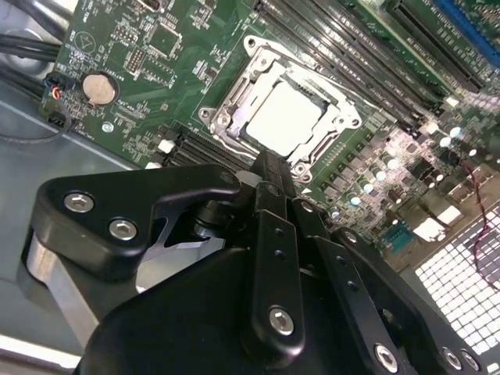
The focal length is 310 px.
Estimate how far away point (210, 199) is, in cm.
10.4
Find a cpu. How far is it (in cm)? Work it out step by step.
Pixel: (285, 119)
Endpoints: (262, 104), (309, 139)
Size in pixels = sqrt((309 - 262)**2 + (139 - 104)**2) = 59 px
True size ~ 4.4 cm
Distance from the camera = focal length * true size / size in pixels = 310 * 4.4 / 59 = 23.1 cm
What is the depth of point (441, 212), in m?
0.24
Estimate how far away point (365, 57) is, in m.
0.20
